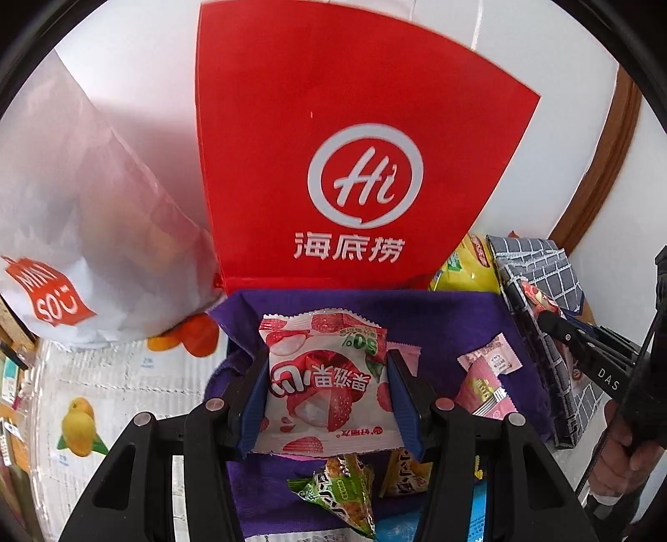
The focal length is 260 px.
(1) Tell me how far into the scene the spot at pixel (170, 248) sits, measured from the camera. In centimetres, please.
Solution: 18.3 cm
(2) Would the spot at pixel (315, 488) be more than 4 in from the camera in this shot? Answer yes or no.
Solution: Yes
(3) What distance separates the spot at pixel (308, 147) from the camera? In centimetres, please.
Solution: 14.1 cm
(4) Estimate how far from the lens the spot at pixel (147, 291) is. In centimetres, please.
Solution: 17.0 cm
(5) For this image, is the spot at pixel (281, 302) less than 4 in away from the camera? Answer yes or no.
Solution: No
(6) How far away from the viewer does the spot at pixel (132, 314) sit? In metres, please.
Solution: 0.167 m
